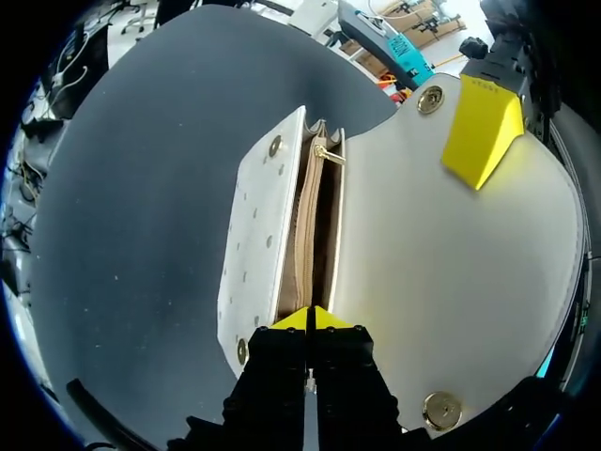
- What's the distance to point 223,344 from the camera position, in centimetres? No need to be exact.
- 16 cm.
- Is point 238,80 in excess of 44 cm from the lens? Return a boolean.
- False
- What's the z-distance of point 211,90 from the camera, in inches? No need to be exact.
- 8 in.
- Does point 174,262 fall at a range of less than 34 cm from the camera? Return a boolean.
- True
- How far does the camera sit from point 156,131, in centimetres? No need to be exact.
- 15 cm.
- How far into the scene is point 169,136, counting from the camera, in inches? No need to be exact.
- 6 in.
